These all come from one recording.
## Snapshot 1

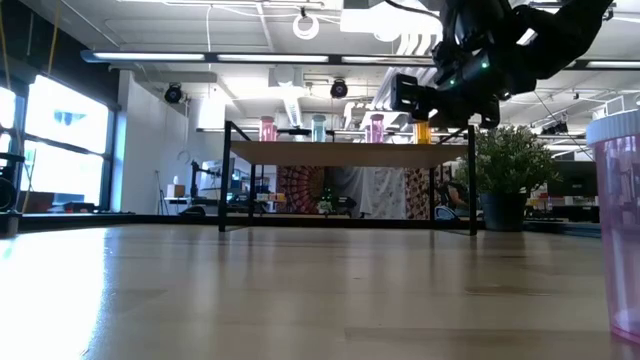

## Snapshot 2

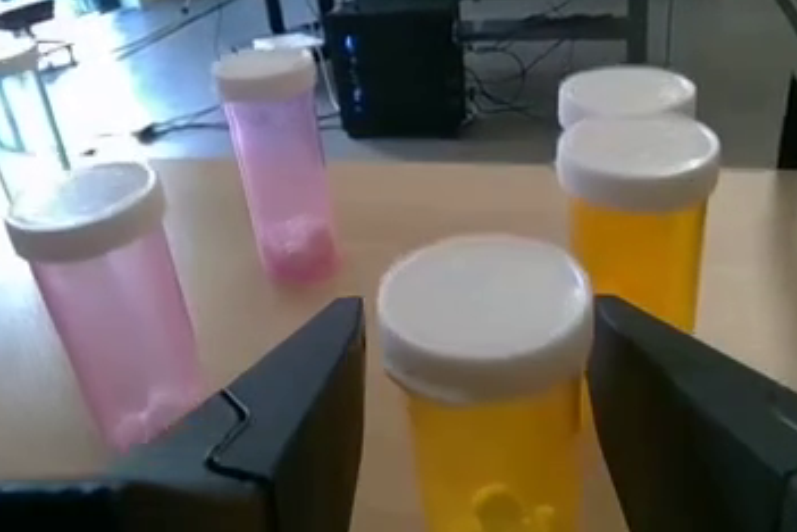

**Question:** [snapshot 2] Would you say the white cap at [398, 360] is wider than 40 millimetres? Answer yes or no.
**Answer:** No

